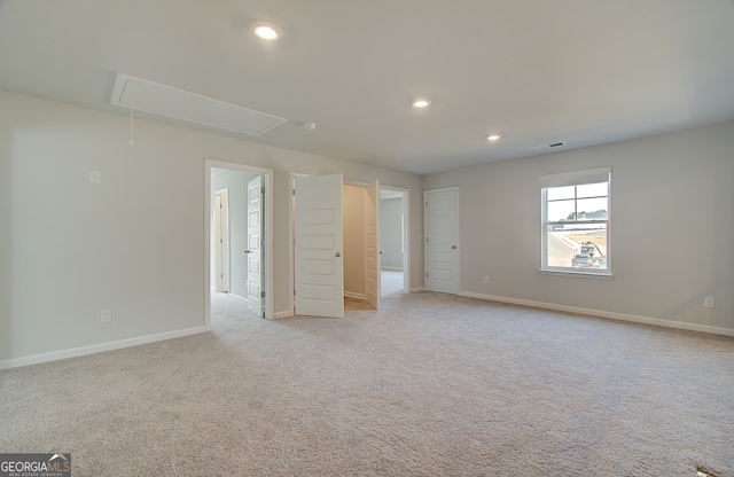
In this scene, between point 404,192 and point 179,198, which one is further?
point 404,192

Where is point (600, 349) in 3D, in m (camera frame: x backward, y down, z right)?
(-3.28, 1.14, 2.41)

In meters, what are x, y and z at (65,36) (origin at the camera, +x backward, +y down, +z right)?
(-2.06, -1.31, -1.94)

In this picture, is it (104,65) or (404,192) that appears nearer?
(104,65)

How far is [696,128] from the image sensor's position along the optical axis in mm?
3885

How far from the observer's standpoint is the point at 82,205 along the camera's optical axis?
3170 mm

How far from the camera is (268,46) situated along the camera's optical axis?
216cm

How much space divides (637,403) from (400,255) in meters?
8.70

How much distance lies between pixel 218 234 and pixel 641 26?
7.07 metres

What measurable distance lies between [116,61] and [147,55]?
288 mm

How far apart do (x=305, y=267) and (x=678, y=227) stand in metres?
4.93

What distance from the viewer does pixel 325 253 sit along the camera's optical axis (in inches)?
184

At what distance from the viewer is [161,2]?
1777mm

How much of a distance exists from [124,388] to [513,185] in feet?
19.0

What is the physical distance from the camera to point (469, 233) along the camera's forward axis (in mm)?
6145

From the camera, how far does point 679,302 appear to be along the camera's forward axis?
4012 millimetres

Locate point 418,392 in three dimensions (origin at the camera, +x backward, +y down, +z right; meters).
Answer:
(-2.40, 1.16, 0.38)

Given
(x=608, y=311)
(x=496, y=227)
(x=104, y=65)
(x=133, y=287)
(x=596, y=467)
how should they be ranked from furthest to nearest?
(x=496, y=227) → (x=608, y=311) → (x=133, y=287) → (x=104, y=65) → (x=596, y=467)

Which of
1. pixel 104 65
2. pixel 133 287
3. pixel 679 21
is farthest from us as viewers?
pixel 133 287

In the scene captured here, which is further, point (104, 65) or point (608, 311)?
point (608, 311)

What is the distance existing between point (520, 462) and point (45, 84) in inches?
174

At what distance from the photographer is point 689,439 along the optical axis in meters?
1.83

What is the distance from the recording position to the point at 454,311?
16.3ft
